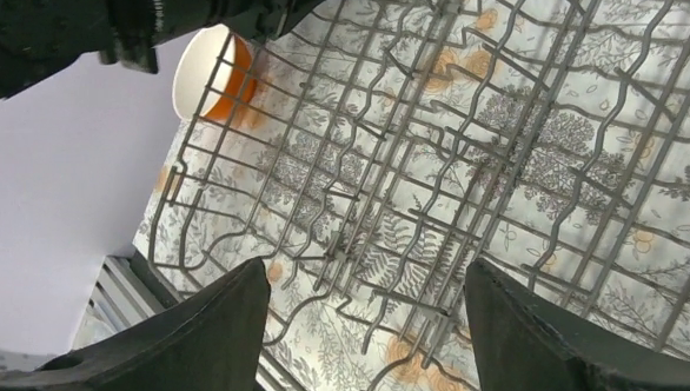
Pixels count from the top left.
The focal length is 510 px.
what is distance of the point at (66, 185) to the camera
Give it in m.
0.695 metres
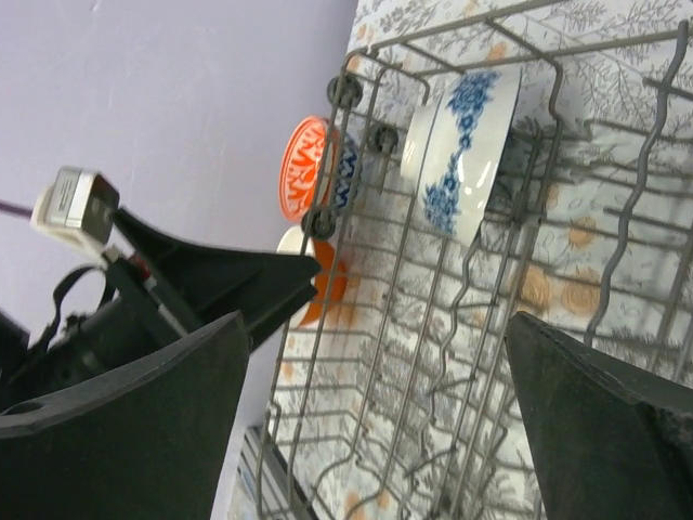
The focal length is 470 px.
what is distance of the point at (546, 290) to the camera
Give it in m.
0.305 metres
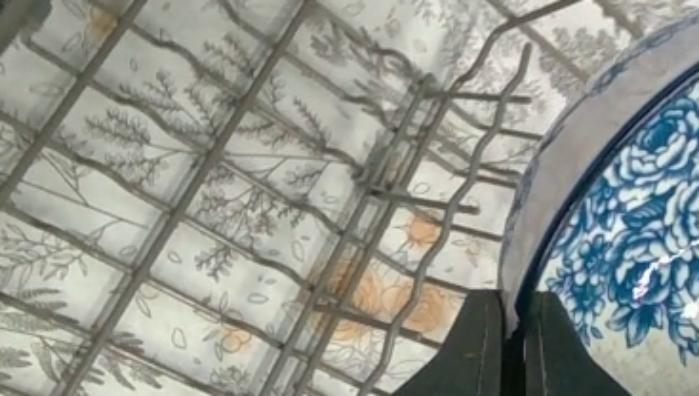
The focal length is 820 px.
what is distance of the point at (623, 307) to the camera
Give it in m.
0.179 metres
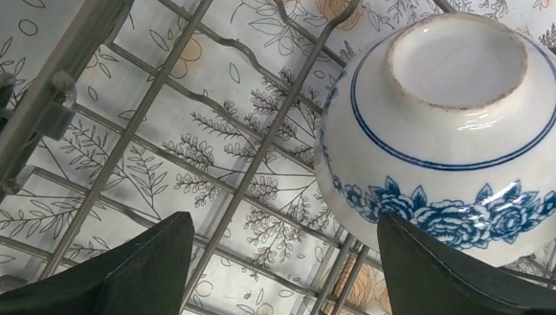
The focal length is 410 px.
what is distance of the point at (119, 155) to the camera
Give it in m.
0.175 metres
